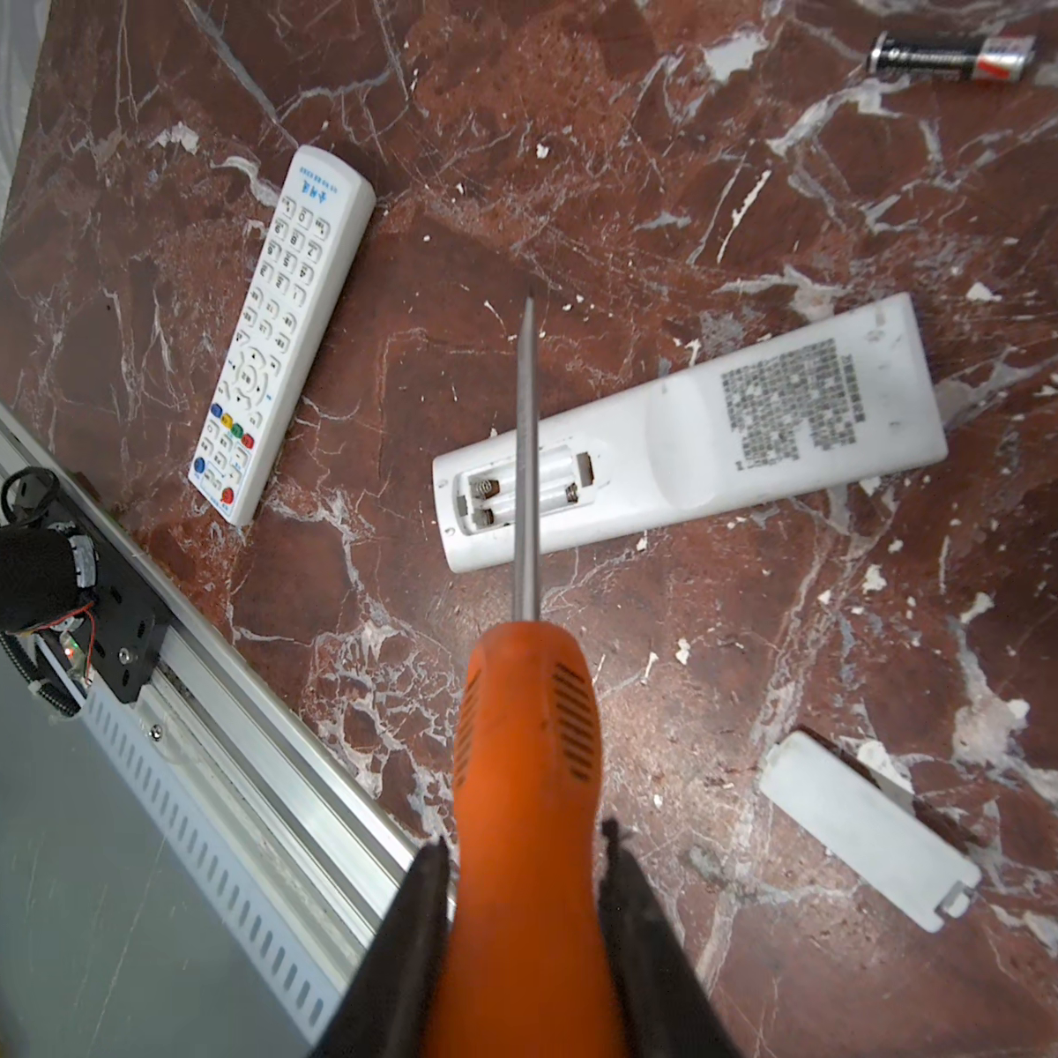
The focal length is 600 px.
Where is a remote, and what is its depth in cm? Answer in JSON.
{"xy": [324, 207], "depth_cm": 28.5}
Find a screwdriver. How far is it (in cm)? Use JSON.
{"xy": [524, 997], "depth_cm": 6.3}
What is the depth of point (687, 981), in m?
0.065
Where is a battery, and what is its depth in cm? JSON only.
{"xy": [971, 56], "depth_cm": 17.7}
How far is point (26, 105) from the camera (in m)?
0.522
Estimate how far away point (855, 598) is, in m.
0.198
